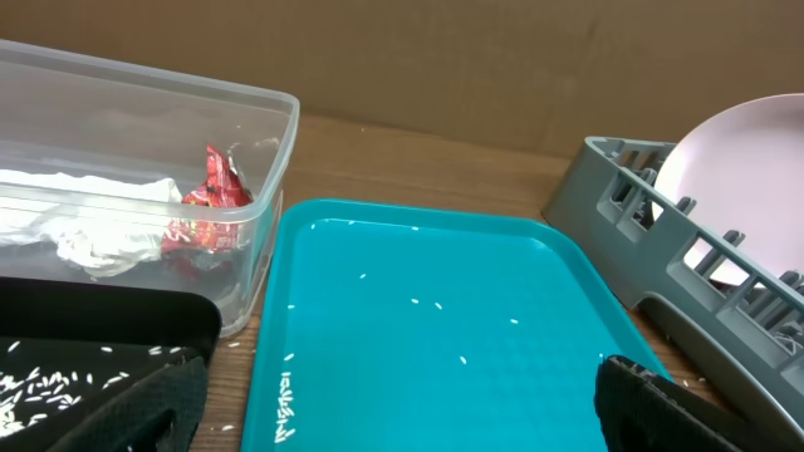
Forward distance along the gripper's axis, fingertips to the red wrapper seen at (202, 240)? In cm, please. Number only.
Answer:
13.0
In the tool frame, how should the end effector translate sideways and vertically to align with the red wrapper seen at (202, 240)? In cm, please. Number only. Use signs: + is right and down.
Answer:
-11.2, 3.4
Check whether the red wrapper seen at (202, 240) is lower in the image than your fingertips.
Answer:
no
